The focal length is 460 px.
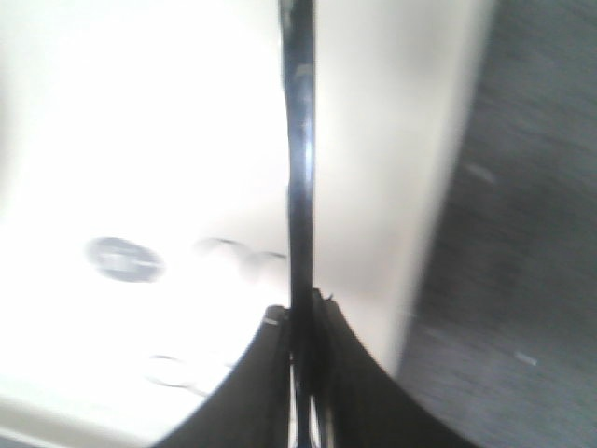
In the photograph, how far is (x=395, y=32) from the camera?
6.86 inches

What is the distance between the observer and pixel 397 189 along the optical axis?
0.601ft

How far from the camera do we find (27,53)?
0.586 feet

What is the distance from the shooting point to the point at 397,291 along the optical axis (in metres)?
0.189

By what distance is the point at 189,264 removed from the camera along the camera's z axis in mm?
191

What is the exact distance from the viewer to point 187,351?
197mm

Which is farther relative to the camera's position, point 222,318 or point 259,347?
point 222,318

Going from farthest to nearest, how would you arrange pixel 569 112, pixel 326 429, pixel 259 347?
1. pixel 569 112
2. pixel 259 347
3. pixel 326 429

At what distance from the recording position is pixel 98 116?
18.2cm

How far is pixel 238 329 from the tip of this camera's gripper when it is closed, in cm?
8.5

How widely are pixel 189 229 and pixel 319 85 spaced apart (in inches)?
3.05

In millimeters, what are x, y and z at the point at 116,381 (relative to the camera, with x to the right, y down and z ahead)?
(-78, 73, 200)

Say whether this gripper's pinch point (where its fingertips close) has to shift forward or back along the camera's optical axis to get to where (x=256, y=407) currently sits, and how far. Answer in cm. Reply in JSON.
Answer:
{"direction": "back", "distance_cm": 4.6}

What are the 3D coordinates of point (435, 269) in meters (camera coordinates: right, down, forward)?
(0.058, 0.023, 0.190)

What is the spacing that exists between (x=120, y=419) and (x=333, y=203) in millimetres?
132

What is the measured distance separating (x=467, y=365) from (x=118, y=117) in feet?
0.578

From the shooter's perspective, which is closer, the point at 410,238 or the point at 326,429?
the point at 326,429

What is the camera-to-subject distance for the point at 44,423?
0.206m

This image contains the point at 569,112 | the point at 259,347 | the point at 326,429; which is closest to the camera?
the point at 326,429

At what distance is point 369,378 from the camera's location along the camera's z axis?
7.9cm

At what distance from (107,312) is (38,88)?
0.308 ft

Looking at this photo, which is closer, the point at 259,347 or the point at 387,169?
the point at 259,347

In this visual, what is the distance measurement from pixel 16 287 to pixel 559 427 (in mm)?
239

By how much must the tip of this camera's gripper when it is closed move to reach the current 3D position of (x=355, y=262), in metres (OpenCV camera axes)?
(0.022, -0.012, 0.072)

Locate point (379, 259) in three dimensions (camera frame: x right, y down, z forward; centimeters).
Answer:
(3.4, 1.9, 18.8)

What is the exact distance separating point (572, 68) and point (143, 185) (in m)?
0.173

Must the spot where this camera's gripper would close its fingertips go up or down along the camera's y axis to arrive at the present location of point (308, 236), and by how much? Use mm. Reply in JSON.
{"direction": "up", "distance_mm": 24}
